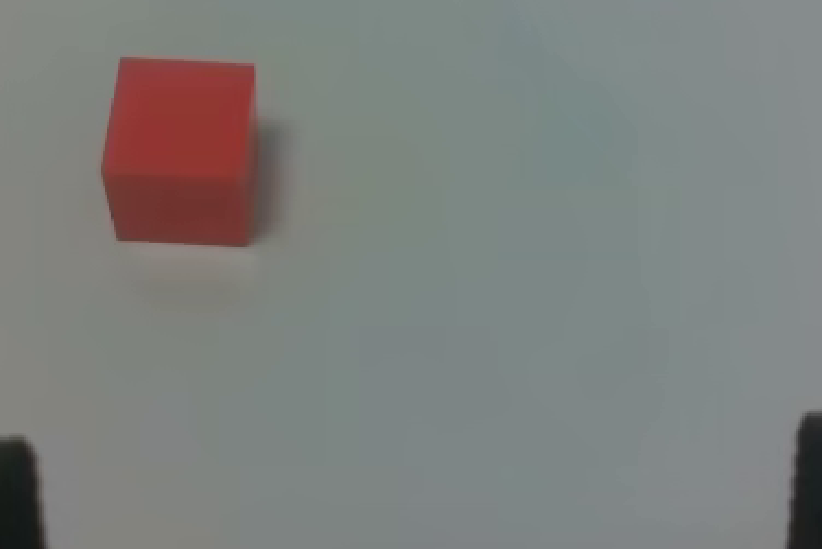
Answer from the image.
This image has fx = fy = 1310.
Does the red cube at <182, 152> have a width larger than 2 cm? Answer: yes
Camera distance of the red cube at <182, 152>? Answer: 376 mm
